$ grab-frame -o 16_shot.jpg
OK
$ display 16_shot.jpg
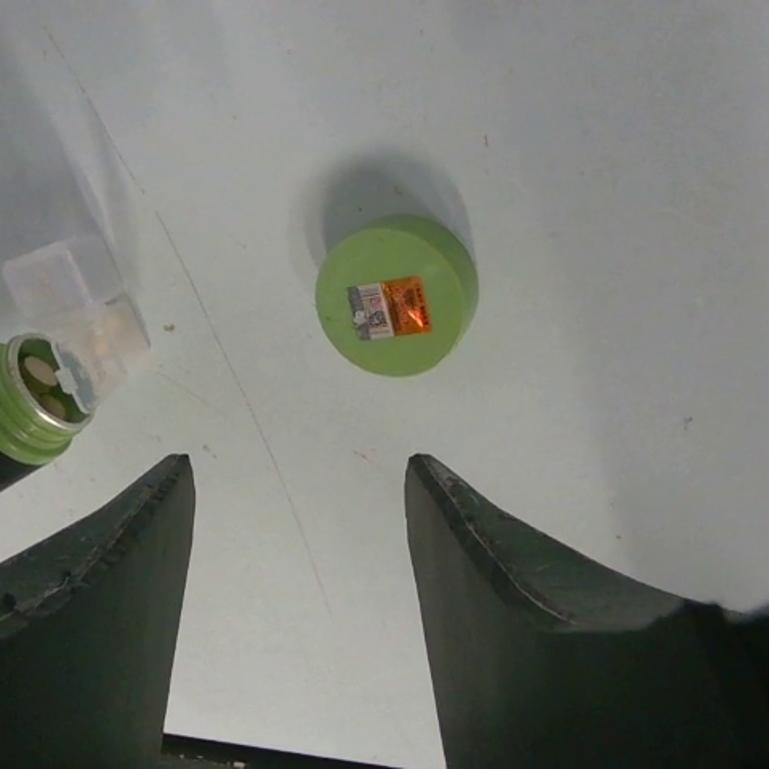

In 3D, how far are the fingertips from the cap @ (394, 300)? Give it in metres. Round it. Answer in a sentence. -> The cap @ (394, 300) is located 0.08 m from the end effector's fingertips.
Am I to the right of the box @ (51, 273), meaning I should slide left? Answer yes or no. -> Yes
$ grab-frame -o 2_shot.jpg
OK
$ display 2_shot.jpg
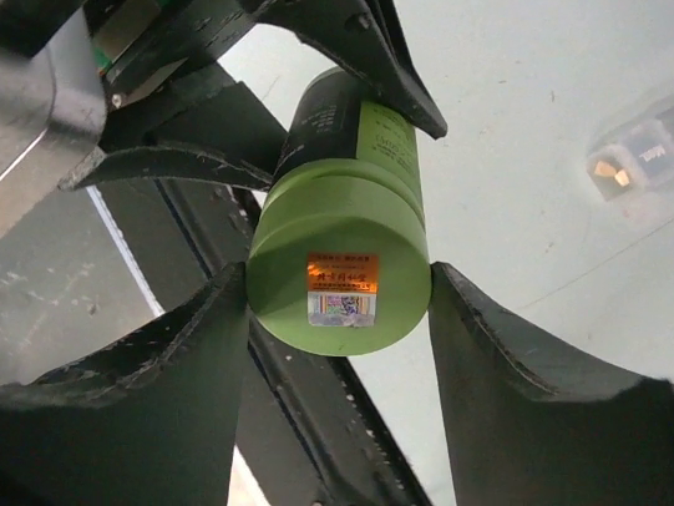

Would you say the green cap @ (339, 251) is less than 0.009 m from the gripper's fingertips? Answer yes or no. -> No
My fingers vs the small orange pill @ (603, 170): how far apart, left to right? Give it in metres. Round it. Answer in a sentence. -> The lateral shift required before the jaws line up with the small orange pill @ (603, 170) is 0.19 m to the right.
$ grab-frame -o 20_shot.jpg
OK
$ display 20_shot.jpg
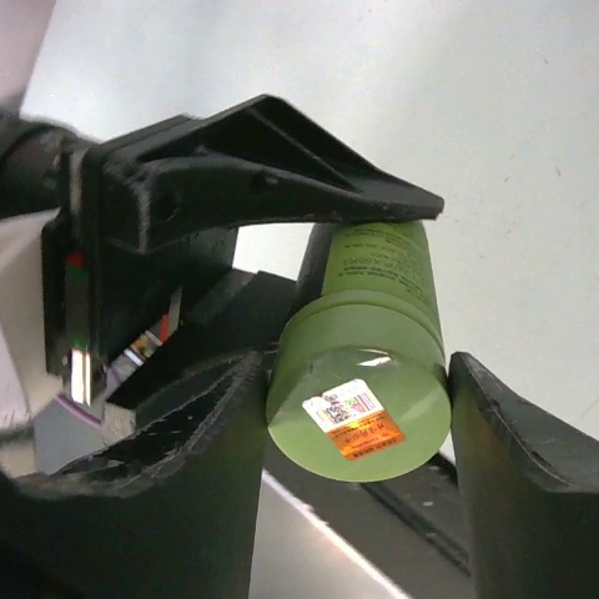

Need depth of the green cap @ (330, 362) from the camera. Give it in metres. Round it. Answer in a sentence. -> In this image, the depth of the green cap @ (330, 362) is roughly 0.13 m.
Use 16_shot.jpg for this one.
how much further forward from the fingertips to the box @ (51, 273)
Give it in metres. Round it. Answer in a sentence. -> Projected onto the approach axis, the distance from the fingertips to the box @ (51, 273) comes to 0.12 m.
